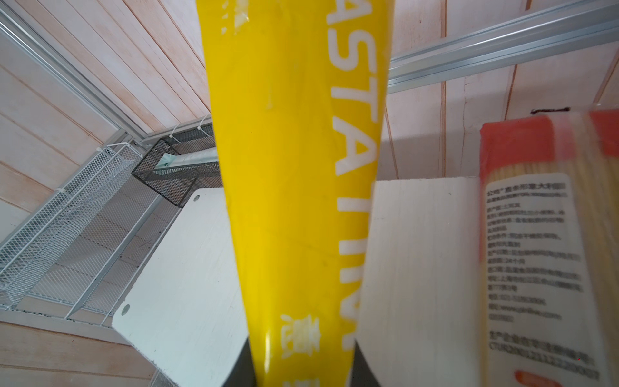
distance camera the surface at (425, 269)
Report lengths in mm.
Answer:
145 mm
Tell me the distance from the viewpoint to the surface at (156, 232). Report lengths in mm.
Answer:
654 mm
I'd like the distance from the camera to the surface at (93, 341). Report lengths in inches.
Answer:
21.7 in
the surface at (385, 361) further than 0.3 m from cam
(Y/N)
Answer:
N
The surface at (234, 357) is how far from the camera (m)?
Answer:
0.170 m
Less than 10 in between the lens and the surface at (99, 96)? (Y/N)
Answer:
N
